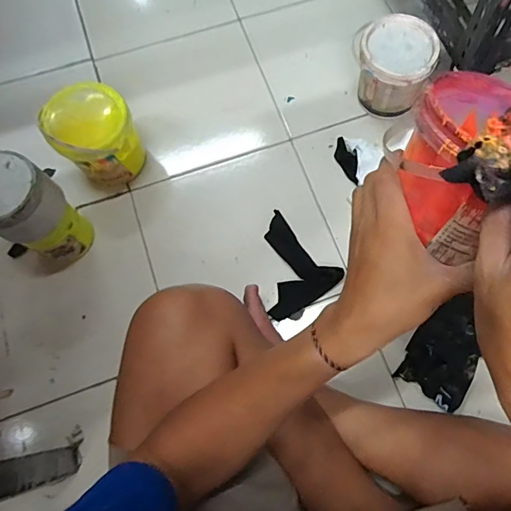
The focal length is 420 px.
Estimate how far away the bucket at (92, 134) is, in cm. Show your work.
Endpoints: (53, 94), (141, 171)
Physical span ≈ 19.3 cm
Apparent span = √((141 - 53)² + (171 - 94)²) = 117 px
Distance from the camera = focal length · physical span / apparent span = 420 · 19.3 / 117 = 69.3 cm
